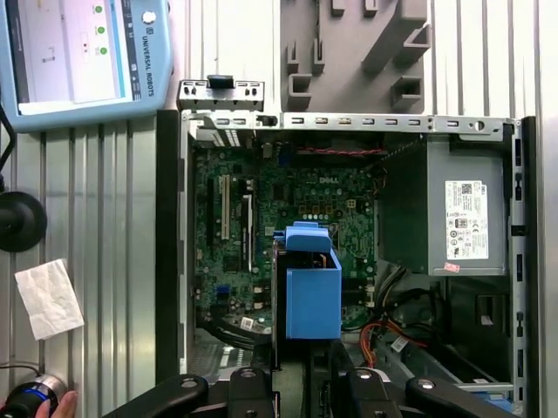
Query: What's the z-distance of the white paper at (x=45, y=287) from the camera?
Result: 46.5 cm
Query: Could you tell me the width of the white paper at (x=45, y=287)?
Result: 6.7 cm
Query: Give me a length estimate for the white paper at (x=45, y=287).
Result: 9.5 cm
